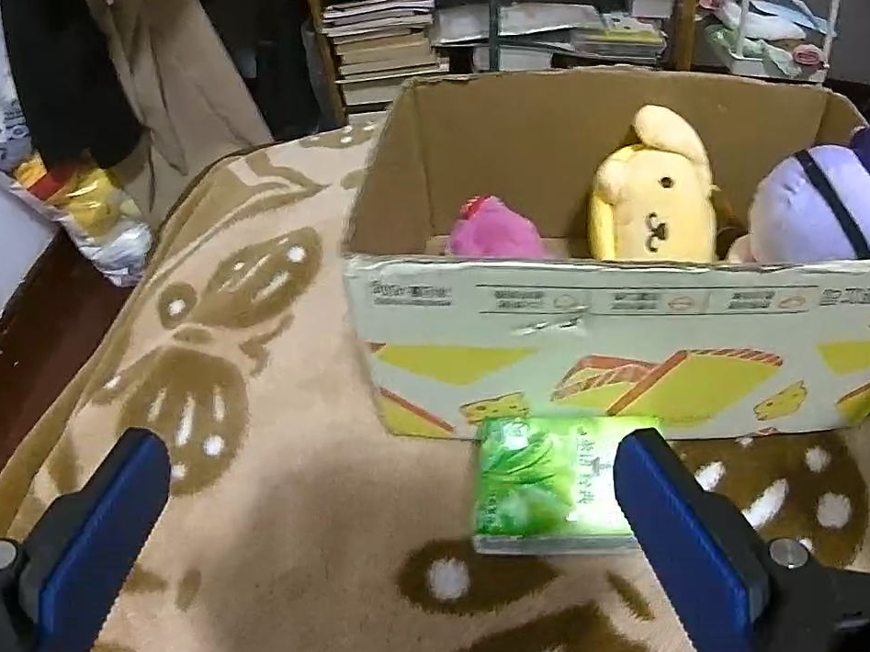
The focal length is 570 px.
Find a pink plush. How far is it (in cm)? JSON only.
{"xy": [490, 230], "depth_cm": 27.0}
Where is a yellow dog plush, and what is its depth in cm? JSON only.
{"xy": [653, 188], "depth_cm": 25.0}
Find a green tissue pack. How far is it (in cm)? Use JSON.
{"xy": [546, 474], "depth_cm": 19.8}
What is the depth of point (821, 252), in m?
0.174
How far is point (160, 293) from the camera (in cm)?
38.2
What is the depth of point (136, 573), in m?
0.234
